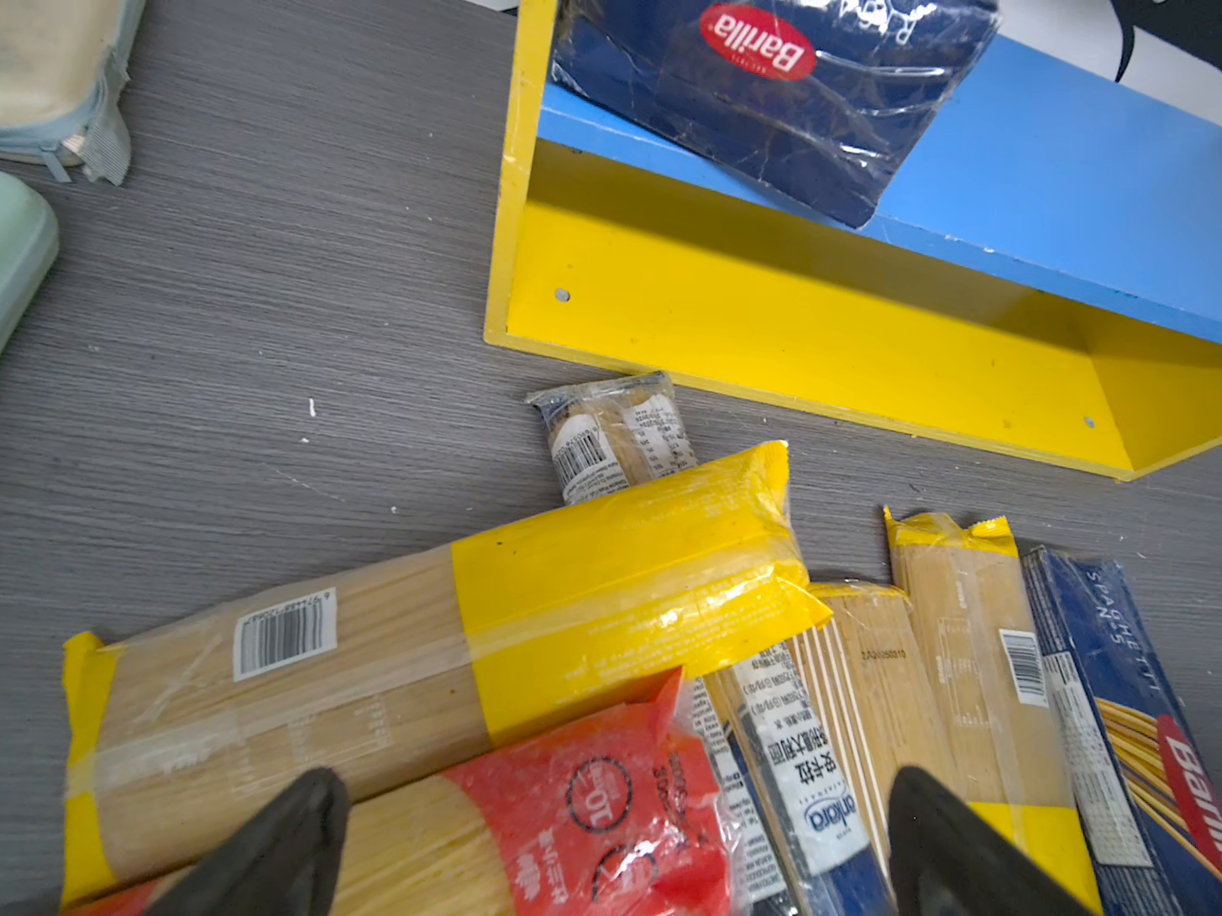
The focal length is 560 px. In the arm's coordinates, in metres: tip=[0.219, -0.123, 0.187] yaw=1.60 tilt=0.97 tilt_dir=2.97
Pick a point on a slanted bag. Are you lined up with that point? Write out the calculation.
Slanted bag: pixel (19, 71)
Where the gripper would land, going straight down: (516, 801)
Offset right in the picture ≈ -0.256 m
Offset up in the picture ≈ 0.297 m
Picture right, in the arm's axes = (cos(yaw), sin(yaw)) = (cos(1.60), sin(1.60)) = (-0.029, 1.000)
Picture up, in the arm's axes = (-sin(yaw), cos(yaw)) = (-1.000, -0.029)
Move = offset right · picture right + offset up · picture up = -0.256 · (-0.029, 1.000) + 0.297 · (-1.000, -0.029) = (-0.290, -0.265) m
Goal = tip + move = (0.219, -0.123) + (-0.290, -0.265) = (-0.071, -0.388) m
Distance to move = √((-0.290)² + (-0.265)²) = 0.393 m
Lined up (within 0.02 m)? 0.393 ≥ 0.02, so no
